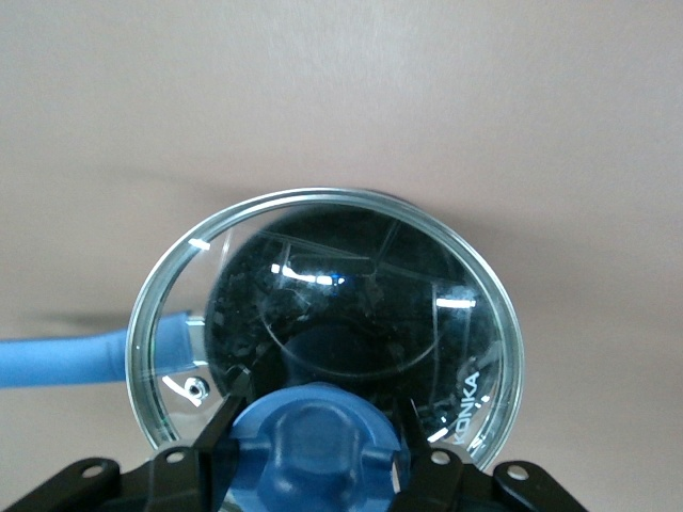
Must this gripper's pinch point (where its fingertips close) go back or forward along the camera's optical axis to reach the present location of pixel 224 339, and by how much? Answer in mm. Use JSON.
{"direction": "forward", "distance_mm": 29}

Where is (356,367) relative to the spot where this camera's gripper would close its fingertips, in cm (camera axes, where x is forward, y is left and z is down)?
(2.0, -1.6, -1.5)

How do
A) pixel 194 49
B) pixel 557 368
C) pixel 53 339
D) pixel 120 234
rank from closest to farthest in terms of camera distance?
pixel 53 339
pixel 194 49
pixel 120 234
pixel 557 368

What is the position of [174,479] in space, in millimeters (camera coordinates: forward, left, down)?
(100, 42, 54)

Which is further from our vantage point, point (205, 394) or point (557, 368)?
point (557, 368)

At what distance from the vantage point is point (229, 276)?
0.612ft

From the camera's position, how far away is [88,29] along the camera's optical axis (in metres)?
0.260

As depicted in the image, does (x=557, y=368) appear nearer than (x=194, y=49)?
No

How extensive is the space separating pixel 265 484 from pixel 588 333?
0.917 ft

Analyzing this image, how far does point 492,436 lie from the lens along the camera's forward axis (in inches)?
7.53

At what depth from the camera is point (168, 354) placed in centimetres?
23.6

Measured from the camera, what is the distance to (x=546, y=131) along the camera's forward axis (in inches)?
10.66

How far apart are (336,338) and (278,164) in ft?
0.469

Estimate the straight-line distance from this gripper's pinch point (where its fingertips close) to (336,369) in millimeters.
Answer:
24

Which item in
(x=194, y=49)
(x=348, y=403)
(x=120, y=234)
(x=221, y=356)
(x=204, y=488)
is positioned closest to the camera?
(x=204, y=488)

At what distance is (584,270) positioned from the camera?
0.986 feet

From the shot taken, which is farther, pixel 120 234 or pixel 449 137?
pixel 120 234

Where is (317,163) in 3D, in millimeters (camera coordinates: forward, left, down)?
(282, 19, -66)

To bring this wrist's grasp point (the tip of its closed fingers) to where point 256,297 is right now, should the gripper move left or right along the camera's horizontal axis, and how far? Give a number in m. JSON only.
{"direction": "left", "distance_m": 0.031}

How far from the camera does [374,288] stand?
195mm

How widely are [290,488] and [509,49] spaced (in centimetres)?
26.8

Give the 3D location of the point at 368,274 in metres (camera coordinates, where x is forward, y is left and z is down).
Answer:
(0.194, -0.011, 0.007)

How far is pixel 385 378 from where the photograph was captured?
188mm

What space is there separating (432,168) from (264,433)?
8.11 inches

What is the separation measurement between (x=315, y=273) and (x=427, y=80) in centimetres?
15.5

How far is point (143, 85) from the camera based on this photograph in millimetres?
270

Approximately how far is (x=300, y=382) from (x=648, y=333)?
0.956 ft
